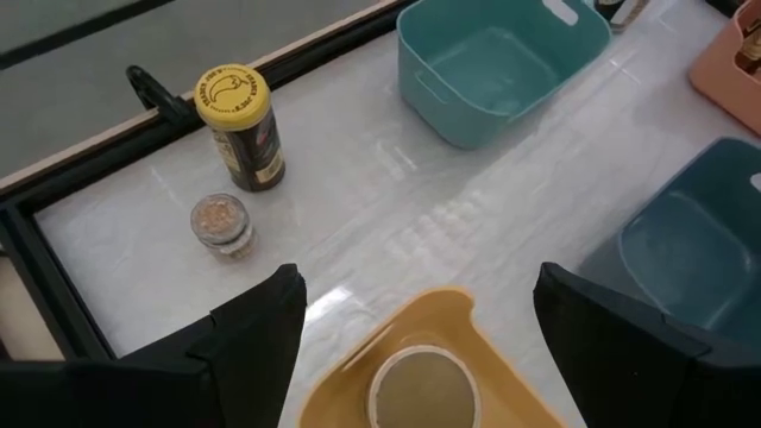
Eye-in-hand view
fingers -> the yellow-lidded jar at pixel <231, 95>: lateral, vertical, depth?
left by 12 centimeters, then up by 4 centimeters, then forward by 18 centimeters
Tell me which way, left or right, the TCP should go for the small cork-topped jar at pixel <220, 224>.
left
Estimate how much forward motion is left before the fingertips draw even with the small cork-topped jar at pixel <220, 224>.
17 centimeters
